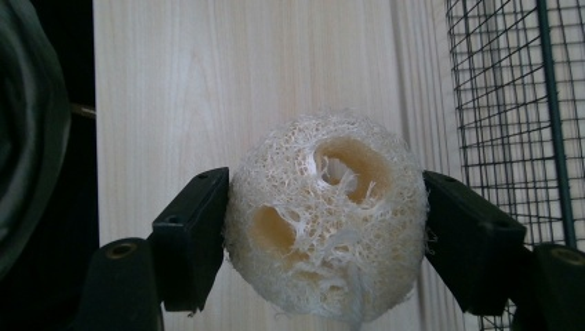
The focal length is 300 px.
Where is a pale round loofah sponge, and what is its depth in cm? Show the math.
Location: (326, 217)
Edges: (312, 311), (343, 112)
Size in the image = √((343 − 312)² + (311 − 112)²) = 201 px
Actual size ≈ 5.5 cm
Distance = focal length × actual size / size in the image = 300 × 5.5 / 201 = 8.2 cm
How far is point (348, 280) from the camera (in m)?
0.076
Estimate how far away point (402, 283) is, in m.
0.080
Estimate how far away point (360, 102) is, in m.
0.204
